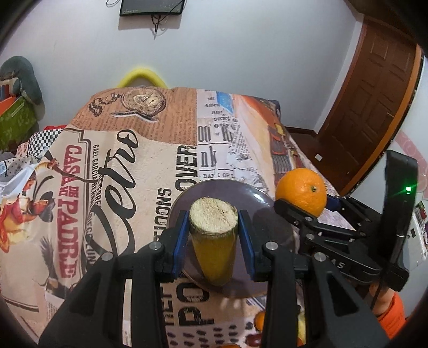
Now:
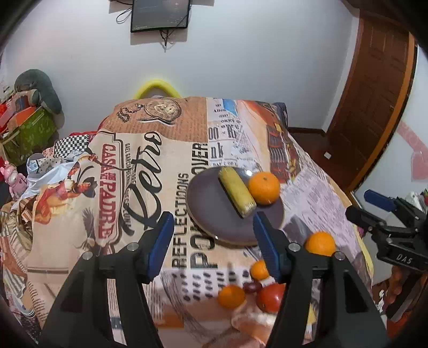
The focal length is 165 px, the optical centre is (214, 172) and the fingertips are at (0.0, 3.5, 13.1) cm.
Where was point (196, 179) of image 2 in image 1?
[183, 198]
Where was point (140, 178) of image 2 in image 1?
[106, 197]
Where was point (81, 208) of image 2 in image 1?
[38, 236]
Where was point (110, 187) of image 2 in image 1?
[70, 207]
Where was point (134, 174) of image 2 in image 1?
[99, 190]
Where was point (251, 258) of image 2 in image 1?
[255, 307]
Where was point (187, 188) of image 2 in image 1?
[169, 212]
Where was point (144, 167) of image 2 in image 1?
[113, 181]
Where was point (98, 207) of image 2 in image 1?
[56, 236]
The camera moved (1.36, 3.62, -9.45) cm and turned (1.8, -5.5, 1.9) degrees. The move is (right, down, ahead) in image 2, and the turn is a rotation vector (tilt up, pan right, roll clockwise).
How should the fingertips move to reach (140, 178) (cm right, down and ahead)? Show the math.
In image 1: (106, 197)
Lens distortion: too large to triangulate
Depth by eye: about 31.3 cm
Right of the camera: about -15.3 cm
Down from the camera: about 1.3 cm
Offset = (right, down, depth) - fingertips = (-15.3, 1.3, 31.3) - (0.0, 3.5, 13.1) = (-15.3, -2.2, 18.2) cm
Would the fingertips close on that exact spot? no
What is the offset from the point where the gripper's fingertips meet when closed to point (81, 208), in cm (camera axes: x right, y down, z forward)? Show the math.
In image 1: (38, 236)
Lens distortion: too large to triangulate
Depth by eye: about 22.8 cm
Right of the camera: about -24.9 cm
Down from the camera: about 6.7 cm
Offset = (right, down, depth) - fingertips = (-24.9, 6.7, 22.8) - (0.0, 3.5, 13.1) = (-24.9, 3.2, 9.7) cm
Would the fingertips close on that exact spot? no
